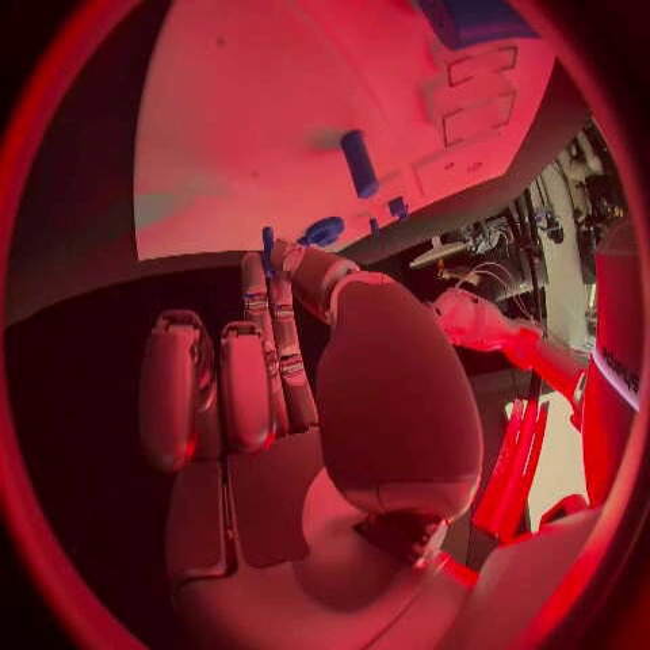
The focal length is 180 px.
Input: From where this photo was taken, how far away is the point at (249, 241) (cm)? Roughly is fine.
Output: 23
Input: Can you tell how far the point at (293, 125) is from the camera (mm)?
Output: 86
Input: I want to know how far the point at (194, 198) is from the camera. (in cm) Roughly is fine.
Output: 11
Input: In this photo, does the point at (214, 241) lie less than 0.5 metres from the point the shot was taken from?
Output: yep
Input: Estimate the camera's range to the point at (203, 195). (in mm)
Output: 114
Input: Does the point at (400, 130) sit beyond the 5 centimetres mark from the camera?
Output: yep
